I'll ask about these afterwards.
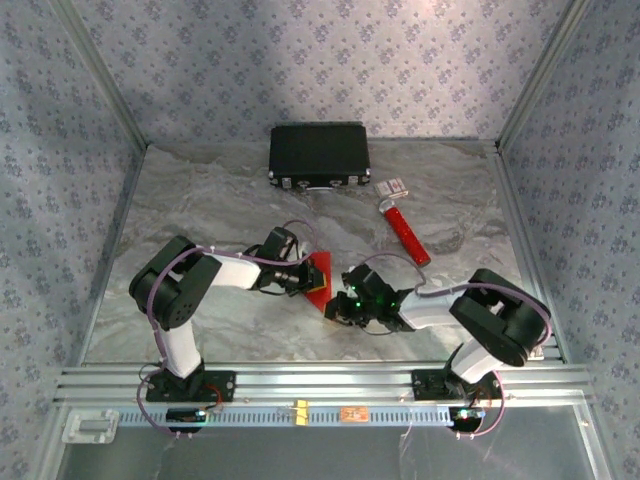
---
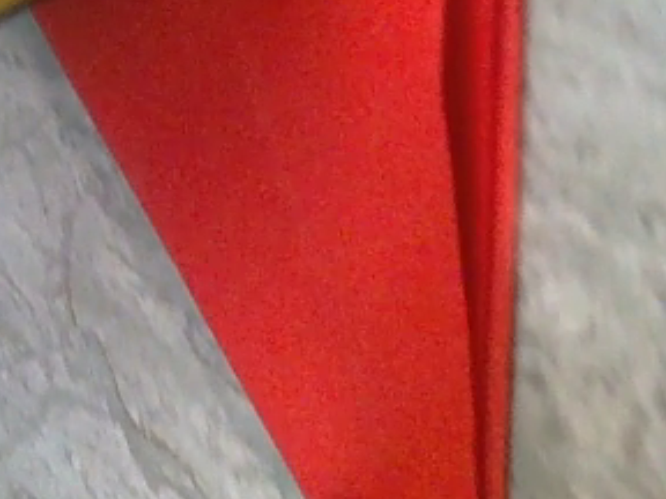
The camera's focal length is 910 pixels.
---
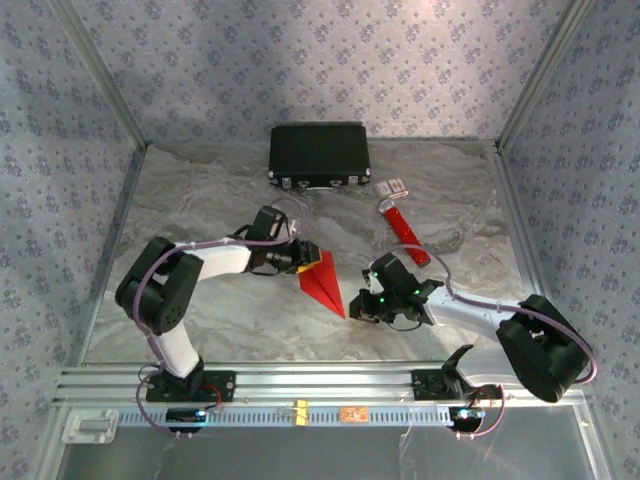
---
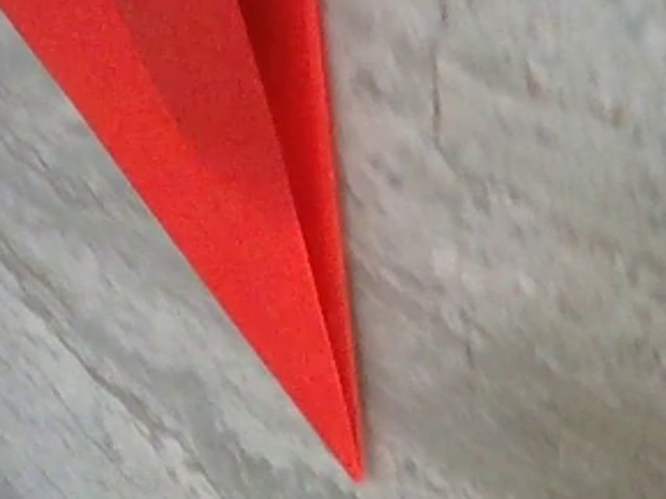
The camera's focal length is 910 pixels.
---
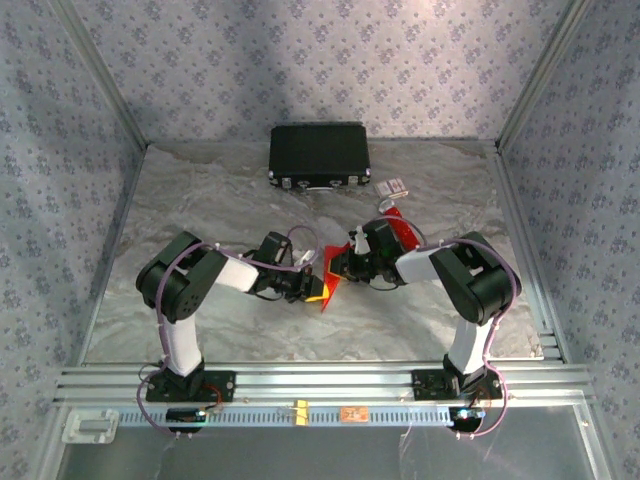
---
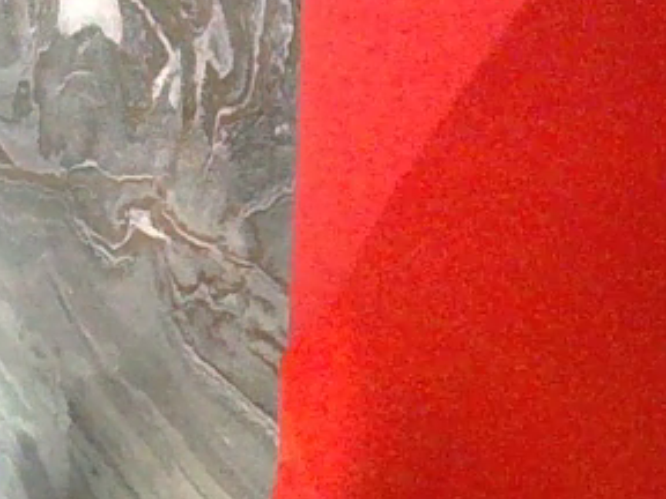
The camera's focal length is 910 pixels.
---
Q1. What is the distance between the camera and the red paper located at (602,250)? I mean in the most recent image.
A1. Around 68 millimetres

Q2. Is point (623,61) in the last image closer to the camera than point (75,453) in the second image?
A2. Yep

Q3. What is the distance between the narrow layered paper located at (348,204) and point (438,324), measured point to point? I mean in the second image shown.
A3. Around 13 millimetres

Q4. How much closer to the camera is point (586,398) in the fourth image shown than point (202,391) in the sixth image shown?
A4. 31 millimetres

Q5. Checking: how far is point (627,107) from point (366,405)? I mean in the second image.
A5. Around 36 millimetres

